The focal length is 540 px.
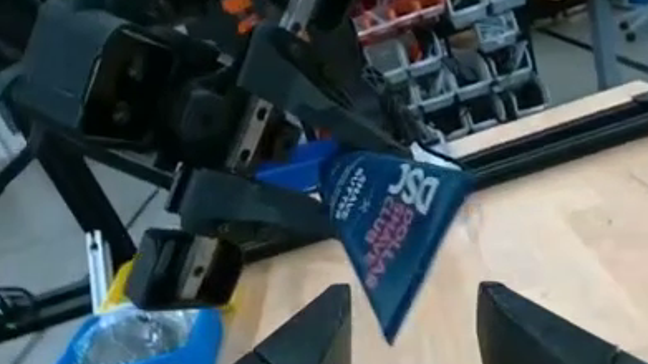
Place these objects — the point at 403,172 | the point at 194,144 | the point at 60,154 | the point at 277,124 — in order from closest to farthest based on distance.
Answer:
the point at 403,172, the point at 194,144, the point at 277,124, the point at 60,154

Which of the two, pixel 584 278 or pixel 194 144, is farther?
pixel 584 278

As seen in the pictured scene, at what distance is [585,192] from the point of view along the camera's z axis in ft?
1.77

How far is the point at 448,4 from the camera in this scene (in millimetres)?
2041

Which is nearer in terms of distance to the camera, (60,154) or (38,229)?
(60,154)

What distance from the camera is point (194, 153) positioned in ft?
0.78

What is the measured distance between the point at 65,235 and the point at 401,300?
397.4 cm

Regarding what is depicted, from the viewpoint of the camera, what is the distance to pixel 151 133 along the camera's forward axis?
234mm

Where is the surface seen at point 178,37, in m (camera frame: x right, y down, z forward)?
(-0.060, -0.060, 0.229)

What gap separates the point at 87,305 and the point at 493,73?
1809 millimetres

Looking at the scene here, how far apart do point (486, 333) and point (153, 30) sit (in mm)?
178

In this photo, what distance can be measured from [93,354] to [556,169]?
52.8 cm

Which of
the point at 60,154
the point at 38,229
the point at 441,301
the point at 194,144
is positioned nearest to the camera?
the point at 194,144

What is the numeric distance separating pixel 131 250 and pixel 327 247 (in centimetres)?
24.9

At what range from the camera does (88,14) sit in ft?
0.67

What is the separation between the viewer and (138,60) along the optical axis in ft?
0.70

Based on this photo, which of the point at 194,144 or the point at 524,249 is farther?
the point at 524,249

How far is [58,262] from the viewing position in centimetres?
332.3

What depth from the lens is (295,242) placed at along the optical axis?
0.67 m

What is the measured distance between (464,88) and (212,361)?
6.042ft

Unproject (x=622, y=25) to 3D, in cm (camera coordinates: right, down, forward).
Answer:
(194.6, -102.1, 339.4)

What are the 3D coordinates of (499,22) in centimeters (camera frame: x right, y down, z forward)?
(67.2, -60.8, 202.6)

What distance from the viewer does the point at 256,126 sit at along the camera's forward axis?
9.60 inches
